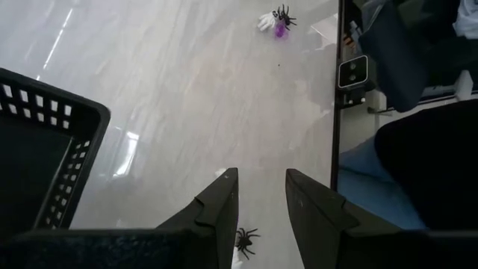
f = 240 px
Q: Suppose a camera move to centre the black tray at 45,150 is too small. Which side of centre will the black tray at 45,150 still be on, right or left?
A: Left
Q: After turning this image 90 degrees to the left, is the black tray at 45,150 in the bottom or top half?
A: Bottom
